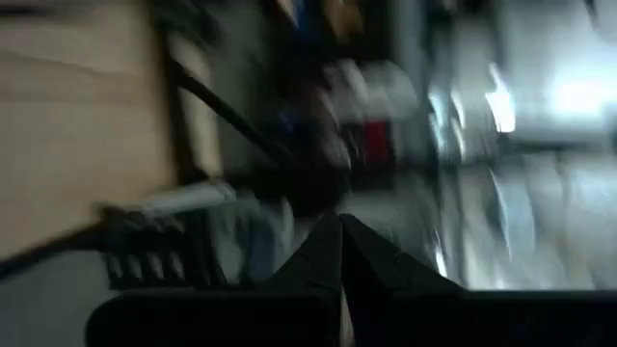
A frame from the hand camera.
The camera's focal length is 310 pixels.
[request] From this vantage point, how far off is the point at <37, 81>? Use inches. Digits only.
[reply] 13.5
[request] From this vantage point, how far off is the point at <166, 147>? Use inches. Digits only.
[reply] 22.9
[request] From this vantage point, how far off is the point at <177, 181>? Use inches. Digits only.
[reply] 24.4
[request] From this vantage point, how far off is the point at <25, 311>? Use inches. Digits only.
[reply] 13.0
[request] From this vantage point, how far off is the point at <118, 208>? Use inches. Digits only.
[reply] 17.9
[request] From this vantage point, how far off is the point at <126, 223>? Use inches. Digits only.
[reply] 18.6
